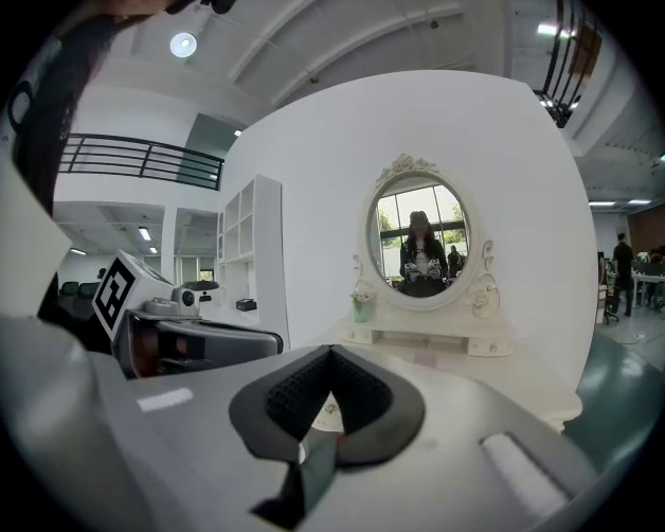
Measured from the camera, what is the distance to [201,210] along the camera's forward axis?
2.390 metres

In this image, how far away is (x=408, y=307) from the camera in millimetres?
648

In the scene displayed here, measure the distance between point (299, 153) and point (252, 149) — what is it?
3.995ft

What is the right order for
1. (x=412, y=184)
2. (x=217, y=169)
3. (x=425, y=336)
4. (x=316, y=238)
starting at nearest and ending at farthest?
1. (x=425, y=336)
2. (x=412, y=184)
3. (x=316, y=238)
4. (x=217, y=169)

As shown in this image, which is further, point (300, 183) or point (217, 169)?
point (217, 169)

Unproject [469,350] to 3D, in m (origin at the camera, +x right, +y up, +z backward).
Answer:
(0.480, -0.294, -0.418)

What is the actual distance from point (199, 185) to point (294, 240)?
3058 millimetres

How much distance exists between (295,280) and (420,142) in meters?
1.125

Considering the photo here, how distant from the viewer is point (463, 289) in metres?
0.519

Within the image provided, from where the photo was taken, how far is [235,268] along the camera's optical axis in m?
1.530

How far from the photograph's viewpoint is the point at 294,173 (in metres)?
1.175

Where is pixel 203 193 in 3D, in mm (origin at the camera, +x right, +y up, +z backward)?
(-2463, 1397, -2422)

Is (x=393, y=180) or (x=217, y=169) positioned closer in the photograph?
(x=393, y=180)

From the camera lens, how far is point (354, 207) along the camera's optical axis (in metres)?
0.840

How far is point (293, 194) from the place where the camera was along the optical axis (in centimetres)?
118.1

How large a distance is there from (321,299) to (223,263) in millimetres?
1203

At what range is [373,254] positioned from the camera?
2.534 feet

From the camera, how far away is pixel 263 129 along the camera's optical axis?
1.635m

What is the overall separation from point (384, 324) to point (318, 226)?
0.704m

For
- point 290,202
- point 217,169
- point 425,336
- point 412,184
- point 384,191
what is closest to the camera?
point 425,336

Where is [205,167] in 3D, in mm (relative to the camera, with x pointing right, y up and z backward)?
(-2696, 2099, -2564)

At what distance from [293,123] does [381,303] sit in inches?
68.48
